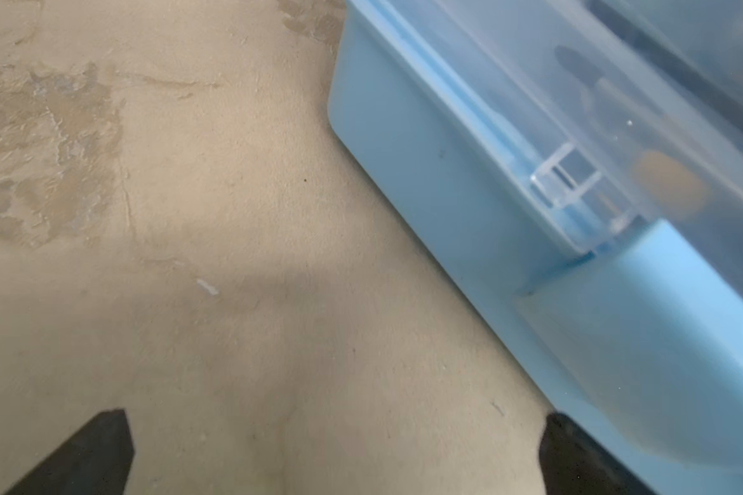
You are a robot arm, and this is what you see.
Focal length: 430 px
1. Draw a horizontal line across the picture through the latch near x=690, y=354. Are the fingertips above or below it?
Below.
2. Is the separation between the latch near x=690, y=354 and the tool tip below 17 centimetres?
Yes.
